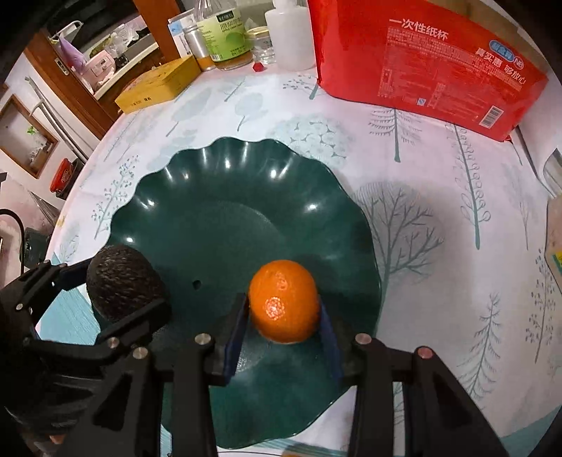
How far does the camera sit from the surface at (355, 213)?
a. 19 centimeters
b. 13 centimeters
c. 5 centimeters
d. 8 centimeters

b

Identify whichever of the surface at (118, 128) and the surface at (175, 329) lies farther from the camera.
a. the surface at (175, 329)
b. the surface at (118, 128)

b

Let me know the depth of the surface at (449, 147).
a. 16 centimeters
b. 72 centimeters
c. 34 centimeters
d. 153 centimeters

a

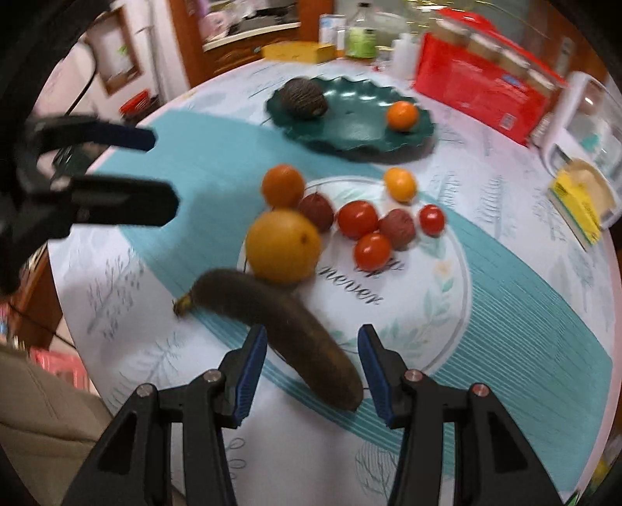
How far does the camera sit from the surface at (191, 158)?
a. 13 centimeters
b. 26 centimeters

b

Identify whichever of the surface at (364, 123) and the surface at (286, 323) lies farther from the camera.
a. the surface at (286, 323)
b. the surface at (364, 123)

b

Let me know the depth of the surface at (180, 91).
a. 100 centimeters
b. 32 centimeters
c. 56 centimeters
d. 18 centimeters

a

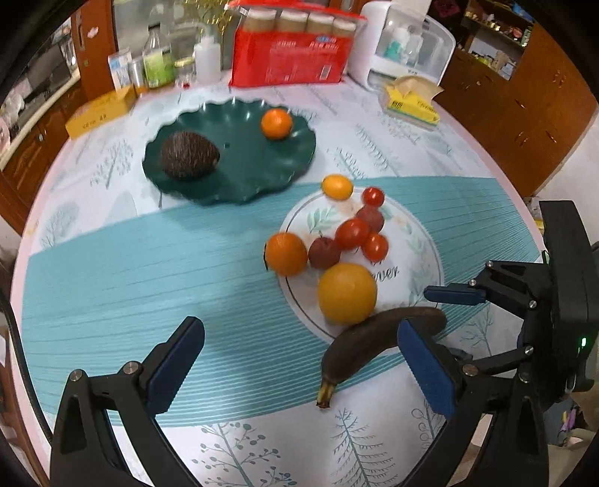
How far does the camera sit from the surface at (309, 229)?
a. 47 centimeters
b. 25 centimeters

b

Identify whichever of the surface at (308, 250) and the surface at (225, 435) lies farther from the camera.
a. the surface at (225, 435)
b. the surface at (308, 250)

b

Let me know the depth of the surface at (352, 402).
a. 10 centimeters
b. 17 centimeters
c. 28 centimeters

b

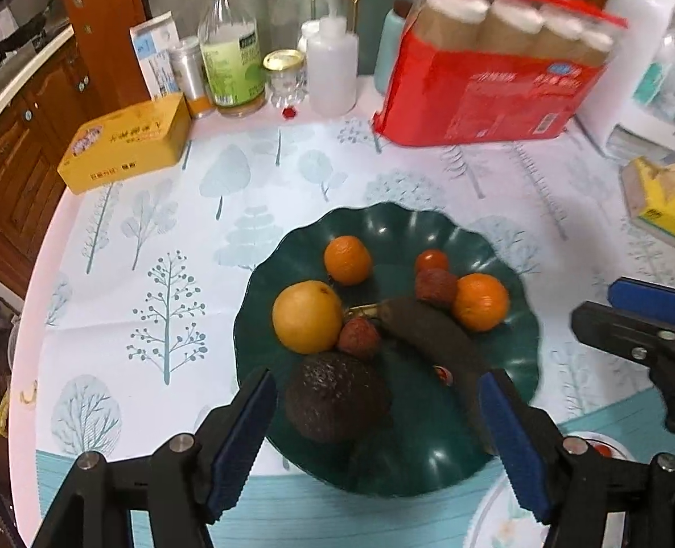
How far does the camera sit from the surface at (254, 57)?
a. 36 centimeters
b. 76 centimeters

a

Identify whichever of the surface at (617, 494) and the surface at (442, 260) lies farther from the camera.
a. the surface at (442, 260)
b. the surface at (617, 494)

a

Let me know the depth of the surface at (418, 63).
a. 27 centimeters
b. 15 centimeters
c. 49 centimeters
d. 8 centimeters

a

